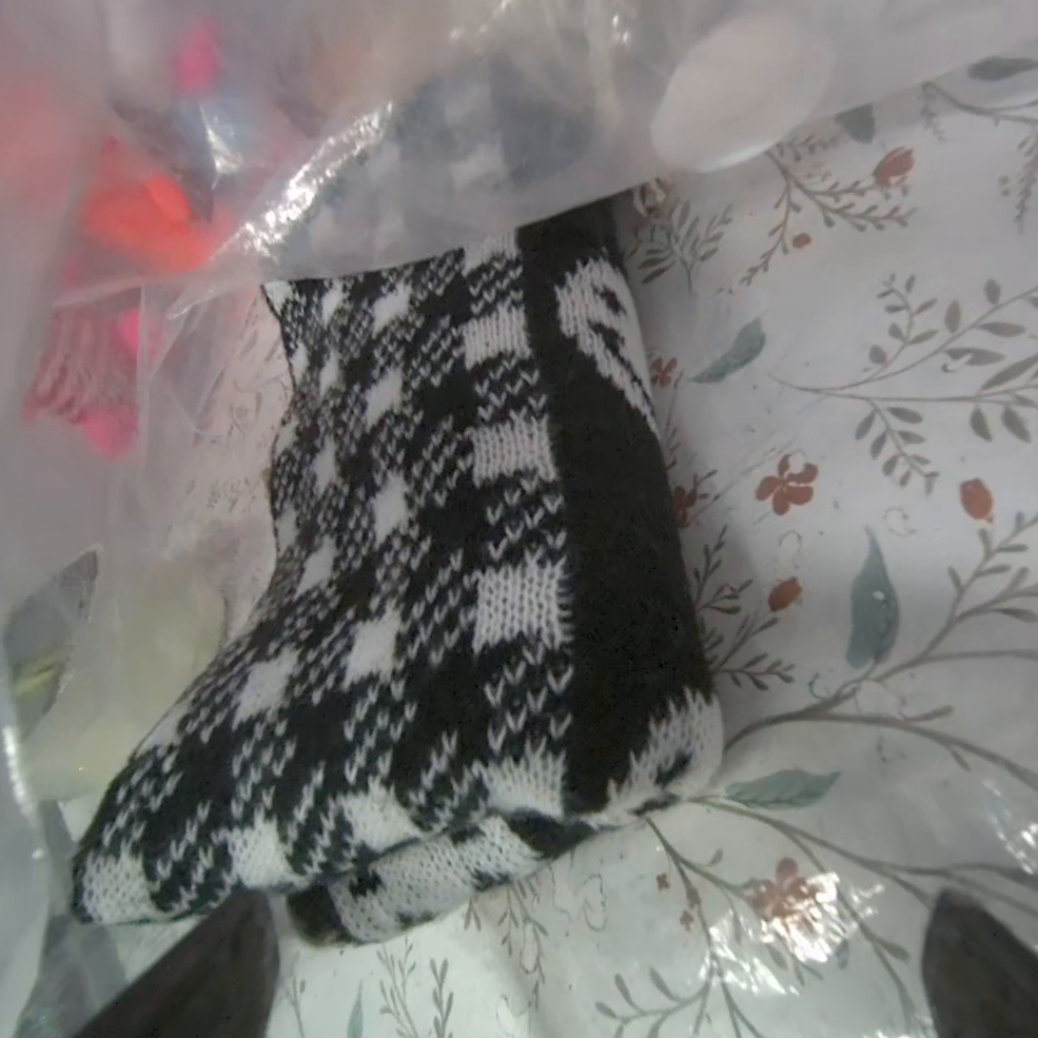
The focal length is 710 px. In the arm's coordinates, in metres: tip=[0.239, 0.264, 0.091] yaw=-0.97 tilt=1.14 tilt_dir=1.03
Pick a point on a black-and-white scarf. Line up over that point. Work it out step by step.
Black-and-white scarf: pixel (452, 593)
Spot straight below the gripper: (859, 948)
Offset right in the image ≈ -0.056 m
Offset up in the image ≈ 0.067 m
Image right, in the arm's axes = (cos(yaw), sin(yaw)) = (cos(-0.97), sin(-0.97)) = (0.565, -0.825)
Image up, in the arm's axes = (-sin(yaw), cos(yaw)) = (0.825, 0.565)
Move = offset right × image right + offset up × image up = -0.056 × (0.565, -0.825) + 0.067 × (0.825, 0.565) = (0.024, 0.084) m
New position = tip + move = (0.239, 0.264) + (0.024, 0.084) = (0.263, 0.348) m
Distance to move = √(0.024² + 0.084²) = 0.087 m
Lined up before the move (within 0.02 m)? 0.087 ≥ 0.02, so no
